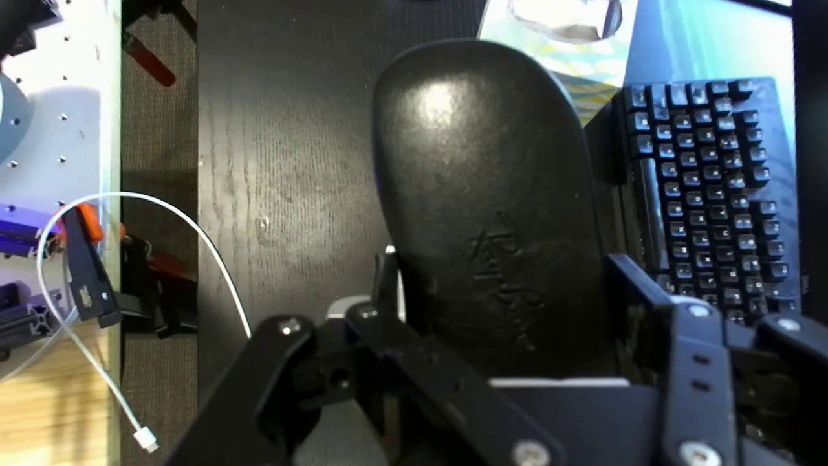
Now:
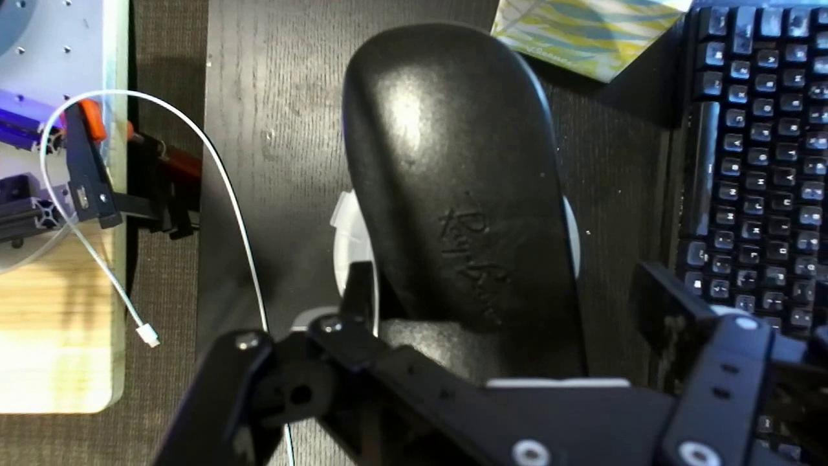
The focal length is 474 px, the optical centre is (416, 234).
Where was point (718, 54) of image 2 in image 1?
[644, 121]
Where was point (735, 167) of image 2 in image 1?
[678, 209]
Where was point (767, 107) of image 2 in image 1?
[691, 159]
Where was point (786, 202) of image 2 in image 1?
[725, 233]
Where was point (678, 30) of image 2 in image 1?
[609, 105]
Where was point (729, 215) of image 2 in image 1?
[683, 249]
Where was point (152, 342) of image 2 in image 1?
[151, 446]
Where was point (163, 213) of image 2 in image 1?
[155, 311]
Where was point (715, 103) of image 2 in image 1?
[651, 159]
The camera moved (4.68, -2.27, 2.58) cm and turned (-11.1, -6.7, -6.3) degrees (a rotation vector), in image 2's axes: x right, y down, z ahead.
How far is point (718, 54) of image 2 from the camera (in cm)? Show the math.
In image 1: (644, 121)
Lens distortion: small
With the camera's turn undone = (644, 121) rotated by (11.1, 6.7, 6.3) degrees = (754, 39)
Disparity in x = 754 - 718 = 36 px
Pixels from centre = 754 - 416 = 338 px
Depth = (focal length × move right - pixels from centre × move ahead) / disparity = (474 × 4.68 - 338 × 2.58) / 36 = (2218.32 - 872.04) / 36 = 1346.28 / 36 = 37.4 cm
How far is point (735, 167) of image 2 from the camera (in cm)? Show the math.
In image 1: (678, 209)
Lens distortion: small
With the camera's turn undone = (678, 209) rotated by (11.1, 6.7, 6.3) degrees = (770, 145)
Disparity in x = 770 - 735 = 35 px
Pixels from centre = 770 - 416 = 354 px
Depth = (focal length × move right - pixels from centre × move ahead) / disparity = (474 × 4.68 - 354 × 2.58) / 35 = (2218.32 - 913.32) / 35 = 1305 / 35 = 37.3 cm
